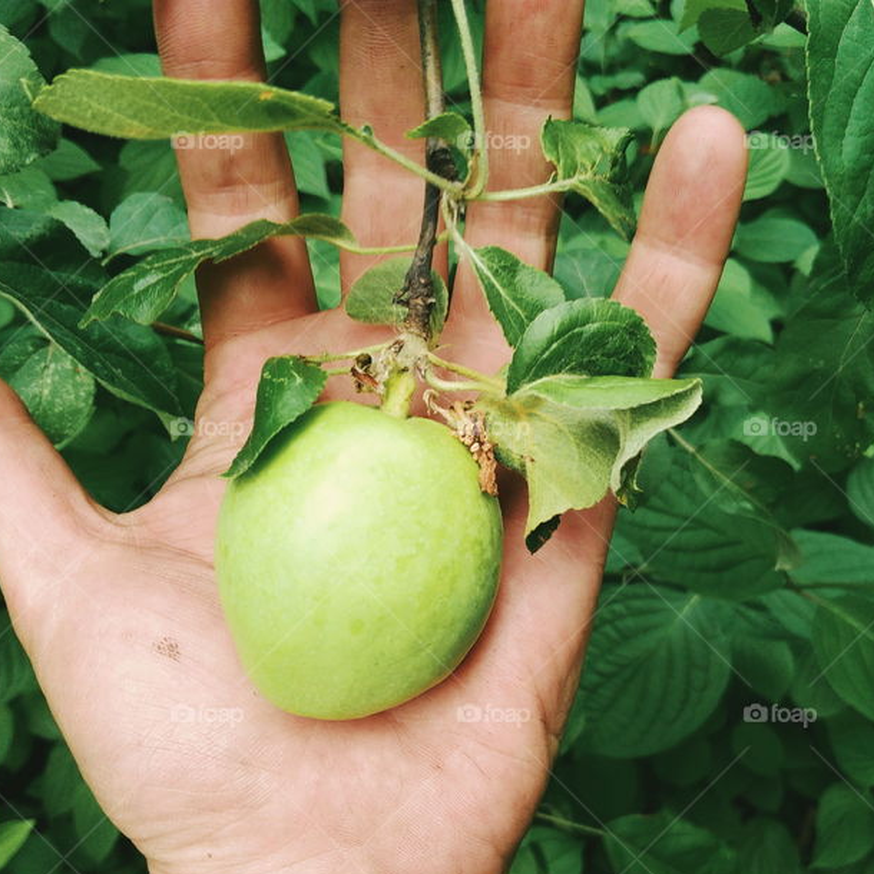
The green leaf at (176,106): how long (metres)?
0.051 metres.
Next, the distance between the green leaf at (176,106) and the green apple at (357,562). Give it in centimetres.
8.8 centimetres.
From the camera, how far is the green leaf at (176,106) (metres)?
0.211 metres.
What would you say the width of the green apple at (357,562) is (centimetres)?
5.7 centimetres.
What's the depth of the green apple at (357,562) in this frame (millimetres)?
243 millimetres.
